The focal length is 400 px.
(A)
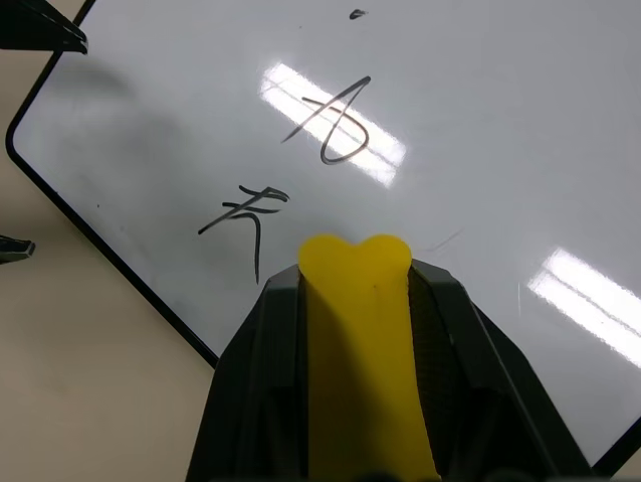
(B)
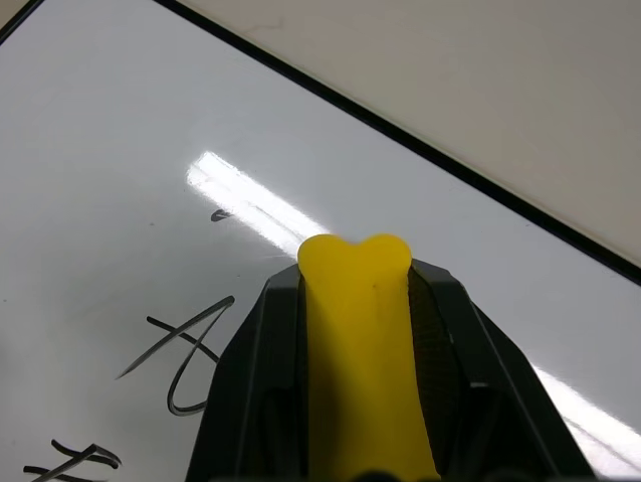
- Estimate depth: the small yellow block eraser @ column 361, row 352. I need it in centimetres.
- 8.7 cm
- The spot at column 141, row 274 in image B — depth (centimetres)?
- 12.9 cm
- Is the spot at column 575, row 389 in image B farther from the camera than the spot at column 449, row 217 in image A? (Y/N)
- N
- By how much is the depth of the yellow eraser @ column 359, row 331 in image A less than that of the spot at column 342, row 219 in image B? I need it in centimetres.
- 4.1 cm
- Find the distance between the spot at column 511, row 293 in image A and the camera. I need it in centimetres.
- 14.0 cm
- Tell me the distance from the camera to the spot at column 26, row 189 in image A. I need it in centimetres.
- 19.5 cm
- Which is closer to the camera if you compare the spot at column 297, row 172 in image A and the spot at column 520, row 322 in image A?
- The spot at column 520, row 322 in image A
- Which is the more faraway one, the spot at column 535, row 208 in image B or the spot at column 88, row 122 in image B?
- The spot at column 88, row 122 in image B
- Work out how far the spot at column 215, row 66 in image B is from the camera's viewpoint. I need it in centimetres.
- 14.8 cm
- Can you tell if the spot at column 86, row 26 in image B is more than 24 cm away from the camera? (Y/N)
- N
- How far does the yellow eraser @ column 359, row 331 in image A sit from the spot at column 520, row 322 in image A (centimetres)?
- 7.9 cm
